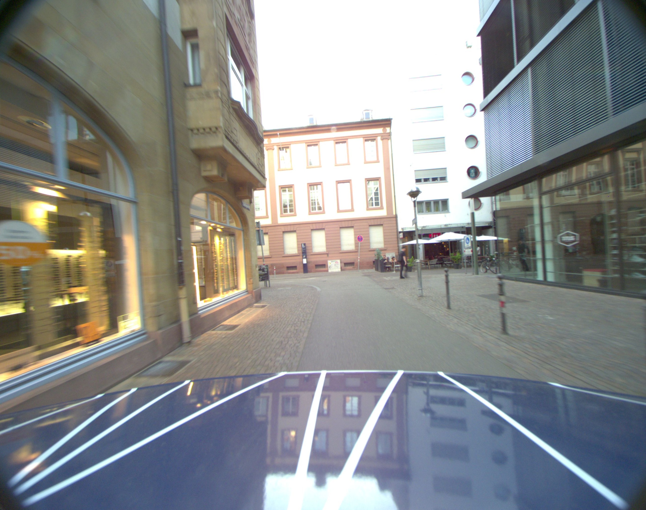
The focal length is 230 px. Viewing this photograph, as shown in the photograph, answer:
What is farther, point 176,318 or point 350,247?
point 350,247

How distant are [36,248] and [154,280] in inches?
51.6

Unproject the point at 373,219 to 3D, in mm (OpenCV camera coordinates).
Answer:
(4528, -3526, 21008)

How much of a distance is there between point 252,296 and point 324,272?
13.9 metres

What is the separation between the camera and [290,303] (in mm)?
8132

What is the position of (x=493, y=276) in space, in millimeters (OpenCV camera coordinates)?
(8879, 979, 11900)

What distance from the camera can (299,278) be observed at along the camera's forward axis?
1892 cm

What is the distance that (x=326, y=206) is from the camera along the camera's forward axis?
70.5 ft

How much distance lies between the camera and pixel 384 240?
830 inches

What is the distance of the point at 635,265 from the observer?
17.8 feet

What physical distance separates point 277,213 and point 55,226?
50.0 ft

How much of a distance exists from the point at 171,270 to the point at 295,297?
230 inches

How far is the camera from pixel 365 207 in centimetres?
2113

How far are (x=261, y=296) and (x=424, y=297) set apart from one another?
6.76 metres

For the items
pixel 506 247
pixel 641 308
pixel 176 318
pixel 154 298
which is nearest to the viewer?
pixel 154 298

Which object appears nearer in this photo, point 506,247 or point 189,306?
point 189,306

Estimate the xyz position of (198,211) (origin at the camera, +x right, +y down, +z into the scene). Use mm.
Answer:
(-4195, -1522, 7564)

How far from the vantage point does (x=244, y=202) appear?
7141 millimetres

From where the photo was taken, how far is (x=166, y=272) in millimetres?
3912

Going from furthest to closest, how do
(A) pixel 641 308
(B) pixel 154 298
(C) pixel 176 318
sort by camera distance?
(A) pixel 641 308
(C) pixel 176 318
(B) pixel 154 298

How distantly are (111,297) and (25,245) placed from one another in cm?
128

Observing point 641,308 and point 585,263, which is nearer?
point 641,308

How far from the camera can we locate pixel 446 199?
20752mm
